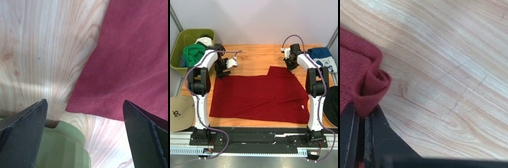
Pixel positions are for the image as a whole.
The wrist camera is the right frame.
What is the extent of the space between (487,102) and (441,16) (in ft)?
0.173

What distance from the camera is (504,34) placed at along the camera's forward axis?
15.0cm

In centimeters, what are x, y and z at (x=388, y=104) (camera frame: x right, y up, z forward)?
(-1.9, -1.0, 15.2)

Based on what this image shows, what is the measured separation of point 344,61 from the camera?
13.5cm

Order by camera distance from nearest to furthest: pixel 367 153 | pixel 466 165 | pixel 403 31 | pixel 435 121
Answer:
pixel 466 165 < pixel 367 153 < pixel 403 31 < pixel 435 121

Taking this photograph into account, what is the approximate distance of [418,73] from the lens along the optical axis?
5.86 inches

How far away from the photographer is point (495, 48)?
0.152m

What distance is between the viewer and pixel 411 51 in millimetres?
143

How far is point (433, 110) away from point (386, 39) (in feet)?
0.150

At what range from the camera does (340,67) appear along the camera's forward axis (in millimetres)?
136

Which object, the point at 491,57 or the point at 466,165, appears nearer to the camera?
the point at 466,165

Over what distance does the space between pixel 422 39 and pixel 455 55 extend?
18 mm

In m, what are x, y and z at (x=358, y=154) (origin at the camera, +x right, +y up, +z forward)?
(-0.020, -0.021, 0.090)

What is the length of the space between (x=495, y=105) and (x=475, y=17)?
0.049 m

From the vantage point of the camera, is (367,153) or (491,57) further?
(491,57)

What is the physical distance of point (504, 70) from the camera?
0.159 metres

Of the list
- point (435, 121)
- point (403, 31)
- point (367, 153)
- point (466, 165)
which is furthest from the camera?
point (435, 121)

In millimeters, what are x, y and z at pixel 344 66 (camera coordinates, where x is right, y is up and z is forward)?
(-37, 8, 136)

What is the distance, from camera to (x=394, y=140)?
0.097 m

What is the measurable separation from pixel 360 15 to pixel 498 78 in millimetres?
75

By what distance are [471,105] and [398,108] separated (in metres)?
0.038

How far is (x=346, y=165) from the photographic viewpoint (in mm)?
74

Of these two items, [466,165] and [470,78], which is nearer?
[466,165]
